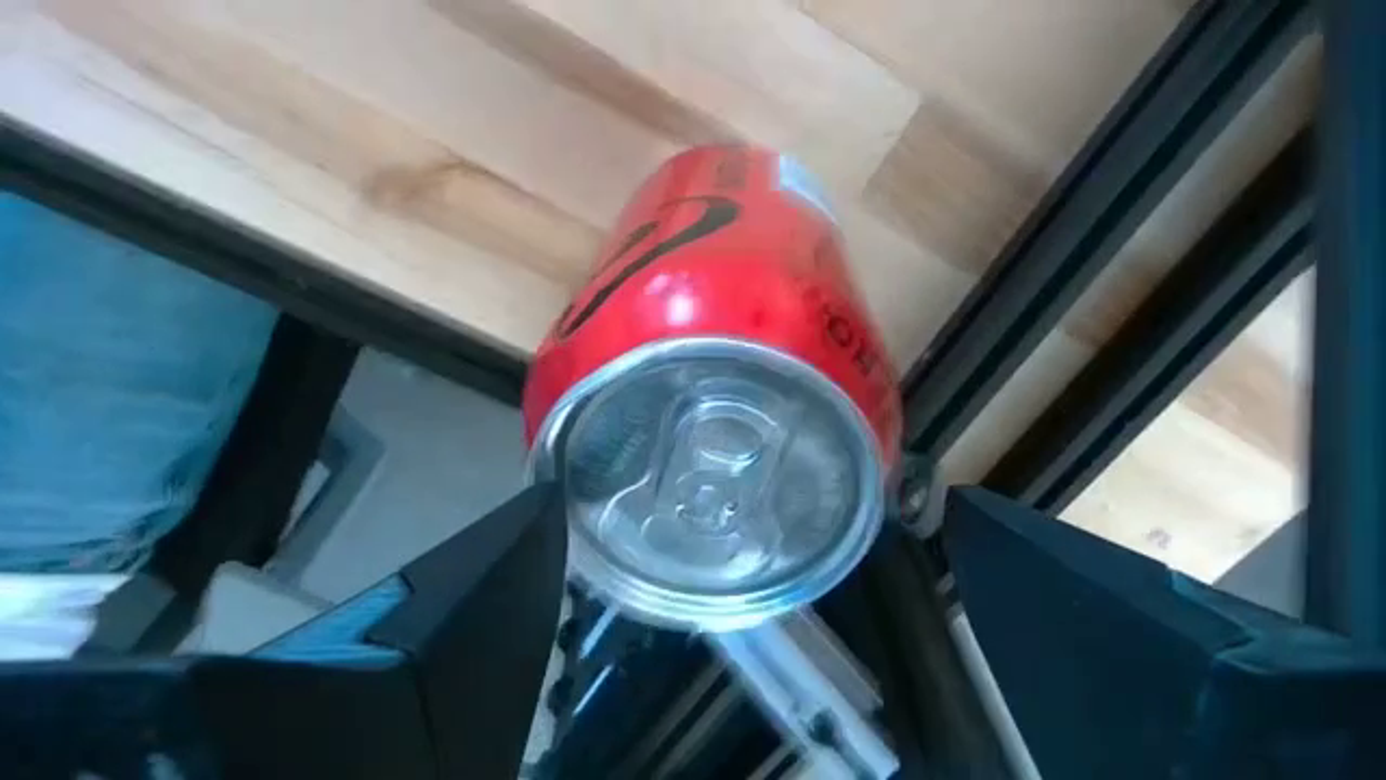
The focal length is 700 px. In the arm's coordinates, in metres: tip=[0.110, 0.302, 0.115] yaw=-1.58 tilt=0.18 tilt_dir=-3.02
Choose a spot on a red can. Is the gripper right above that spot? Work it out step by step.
Red can: pixel (715, 326)
Where the gripper would land: (774, 502)
Offset right in the picture ≈ -0.009 m
Offset up in the picture ≈ 0.029 m
Picture right, in the arm's axes = (cos(yaw), sin(yaw)) = (cos(-1.58), sin(-1.58)) = (-0.009, -1.000)
Picture up, in the arm's axes = (-sin(yaw), cos(yaw)) = (1.000, -0.009)
Move = offset right × picture right + offset up × picture up = -0.009 × (-0.009, -1.000) + 0.029 × (1.000, -0.009) = (0.029, 0.009) m
Goal = tip + move = (0.110, 0.302) + (0.029, 0.009) = (0.139, 0.311) m
Distance to move = √(0.029² + 0.009²) = 0.030 m
Lined up (within 0.02 m)? 0.030 ≥ 0.02, so no
